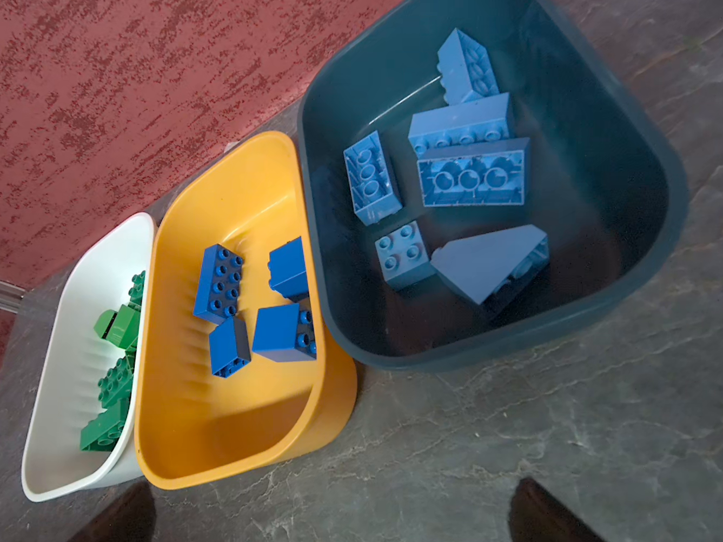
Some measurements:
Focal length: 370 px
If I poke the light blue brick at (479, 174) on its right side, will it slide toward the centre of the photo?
yes
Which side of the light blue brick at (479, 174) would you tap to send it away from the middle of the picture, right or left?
left
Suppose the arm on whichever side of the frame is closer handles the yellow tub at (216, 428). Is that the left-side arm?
yes
